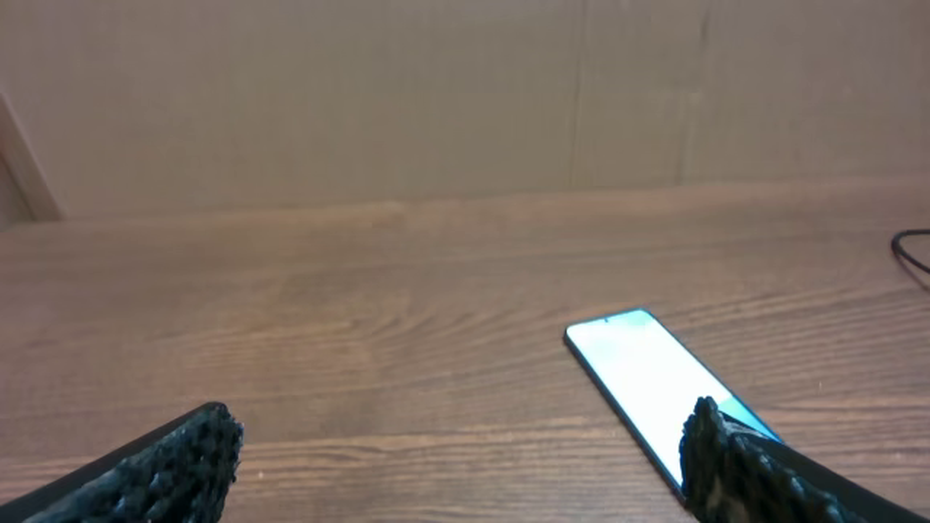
would 30 cm of forward travel leave the gripper short of the phone
Answer yes or no.
no

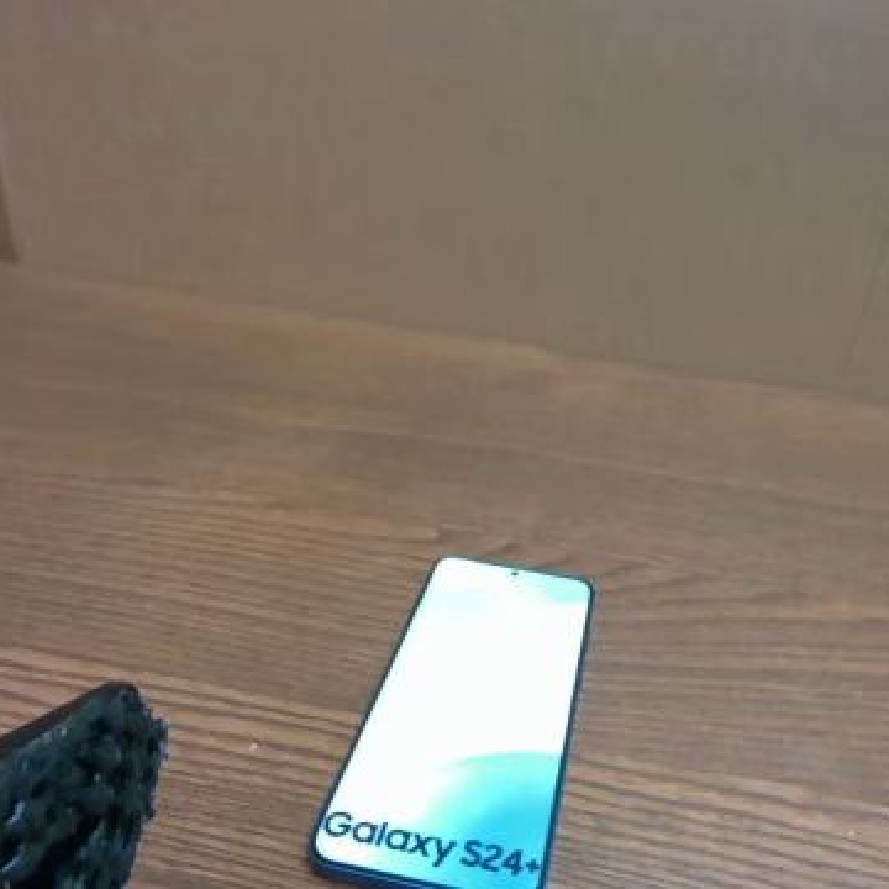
would 18 cm of forward travel leave the gripper short of the phone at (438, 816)
Answer yes or no.
no

